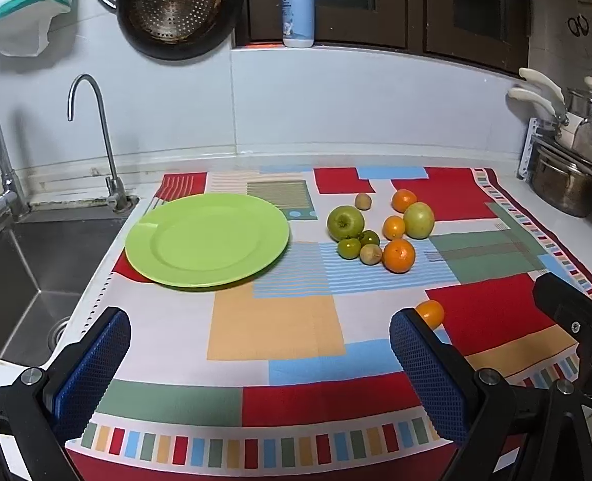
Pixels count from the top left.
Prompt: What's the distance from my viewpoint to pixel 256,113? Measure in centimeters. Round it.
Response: Depth: 56 cm.

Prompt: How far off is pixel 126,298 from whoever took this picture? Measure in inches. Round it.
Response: Close to 12 in.

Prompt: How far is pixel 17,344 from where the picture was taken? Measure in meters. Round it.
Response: Approximately 0.44 m.

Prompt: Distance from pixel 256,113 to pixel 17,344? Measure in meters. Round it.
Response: Approximately 0.70 m.

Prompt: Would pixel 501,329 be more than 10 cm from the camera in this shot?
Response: yes

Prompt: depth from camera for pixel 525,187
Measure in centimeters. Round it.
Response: Roughly 64 cm from the viewpoint.

